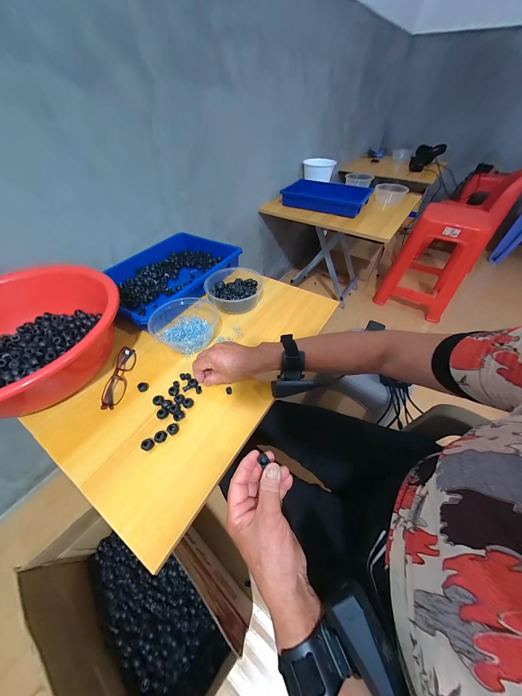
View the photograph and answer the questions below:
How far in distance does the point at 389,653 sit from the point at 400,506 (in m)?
0.120

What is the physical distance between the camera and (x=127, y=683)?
0.403 m

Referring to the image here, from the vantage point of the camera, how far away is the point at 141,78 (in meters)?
0.565

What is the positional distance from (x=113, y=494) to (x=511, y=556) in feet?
1.333

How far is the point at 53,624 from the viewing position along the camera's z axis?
40.2cm

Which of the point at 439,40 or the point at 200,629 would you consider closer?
the point at 200,629

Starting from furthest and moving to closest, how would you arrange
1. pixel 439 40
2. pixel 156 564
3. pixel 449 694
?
pixel 439 40 → pixel 156 564 → pixel 449 694

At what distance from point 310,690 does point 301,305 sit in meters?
0.588

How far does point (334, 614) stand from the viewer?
197 millimetres

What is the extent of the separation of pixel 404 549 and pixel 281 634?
0.143 m

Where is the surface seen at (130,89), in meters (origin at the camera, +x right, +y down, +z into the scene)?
(-0.321, -0.633, 0.563)

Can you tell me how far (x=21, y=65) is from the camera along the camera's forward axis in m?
0.408

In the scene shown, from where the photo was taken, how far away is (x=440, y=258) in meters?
1.524

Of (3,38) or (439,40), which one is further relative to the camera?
(439,40)

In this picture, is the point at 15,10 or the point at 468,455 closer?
the point at 468,455

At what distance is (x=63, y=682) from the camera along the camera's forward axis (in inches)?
13.83

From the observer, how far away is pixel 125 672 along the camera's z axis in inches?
16.26

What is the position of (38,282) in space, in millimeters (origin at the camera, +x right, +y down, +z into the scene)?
(-468, -138, 484)

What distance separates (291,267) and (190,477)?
154.6 centimetres

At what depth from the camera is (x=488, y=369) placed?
22.7cm

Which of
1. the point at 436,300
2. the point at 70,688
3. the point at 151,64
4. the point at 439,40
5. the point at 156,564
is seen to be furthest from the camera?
the point at 439,40

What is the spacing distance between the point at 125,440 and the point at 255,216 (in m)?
1.144

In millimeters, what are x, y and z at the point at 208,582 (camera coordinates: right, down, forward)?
(-98, 439, 430)
